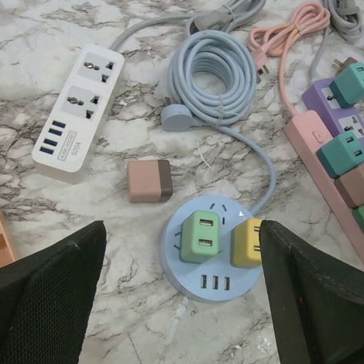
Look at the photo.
the white strip seen at [78, 108]–the loose plug seen at [148, 181] distance	10.6 centimetres
the loose plug seen at [148, 181] est. width	4.5 centimetres
width across the white strip seen at [78, 108]	5.2 centimetres
sensor-to-round blue hub seen at [209, 289] distance	32.2 centimetres
